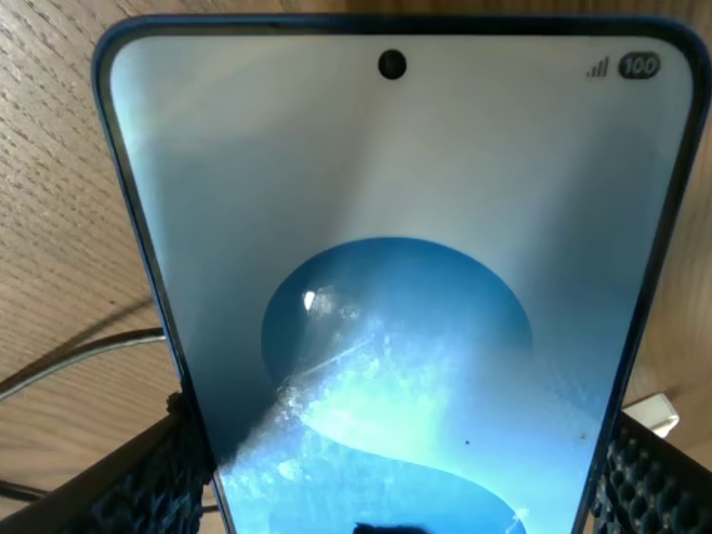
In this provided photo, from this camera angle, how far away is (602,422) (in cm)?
7.9

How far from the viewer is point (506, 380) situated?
0.078 m

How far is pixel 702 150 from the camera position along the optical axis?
18.3 cm

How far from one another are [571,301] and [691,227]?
0.685 ft

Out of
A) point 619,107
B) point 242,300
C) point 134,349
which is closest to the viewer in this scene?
point 619,107

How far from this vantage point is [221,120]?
66 millimetres

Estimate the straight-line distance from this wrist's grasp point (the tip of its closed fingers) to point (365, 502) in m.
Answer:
0.016

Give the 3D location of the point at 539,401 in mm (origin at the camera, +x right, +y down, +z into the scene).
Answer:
(31, 23, 79)

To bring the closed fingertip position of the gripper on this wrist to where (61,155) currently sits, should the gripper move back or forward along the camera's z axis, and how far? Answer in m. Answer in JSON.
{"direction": "forward", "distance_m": 0.034}

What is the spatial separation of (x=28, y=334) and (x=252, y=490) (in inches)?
4.73

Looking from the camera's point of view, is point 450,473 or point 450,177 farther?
point 450,473

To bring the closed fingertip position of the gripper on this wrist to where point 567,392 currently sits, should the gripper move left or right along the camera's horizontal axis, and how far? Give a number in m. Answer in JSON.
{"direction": "right", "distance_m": 0.027}

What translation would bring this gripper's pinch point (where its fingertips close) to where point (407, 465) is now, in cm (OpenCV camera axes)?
(0.1, 0.4, -0.4)

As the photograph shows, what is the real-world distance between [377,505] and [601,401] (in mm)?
49

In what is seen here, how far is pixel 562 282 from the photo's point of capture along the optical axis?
0.228 feet

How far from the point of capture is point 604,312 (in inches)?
2.78

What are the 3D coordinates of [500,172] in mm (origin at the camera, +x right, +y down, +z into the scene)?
(19, -13, 63)

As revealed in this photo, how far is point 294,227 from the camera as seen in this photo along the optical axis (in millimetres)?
71

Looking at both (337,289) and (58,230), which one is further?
(58,230)

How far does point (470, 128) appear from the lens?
0.201 ft

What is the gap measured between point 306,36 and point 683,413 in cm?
66.5

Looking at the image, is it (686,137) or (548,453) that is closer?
(686,137)

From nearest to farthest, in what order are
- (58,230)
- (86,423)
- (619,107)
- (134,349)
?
(619,107)
(58,230)
(134,349)
(86,423)

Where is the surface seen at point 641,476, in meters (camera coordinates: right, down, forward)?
(0.045, 0.033, 0.072)

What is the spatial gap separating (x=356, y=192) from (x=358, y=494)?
0.208ft

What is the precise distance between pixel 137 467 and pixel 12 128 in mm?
92

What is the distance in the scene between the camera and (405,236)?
0.227 ft
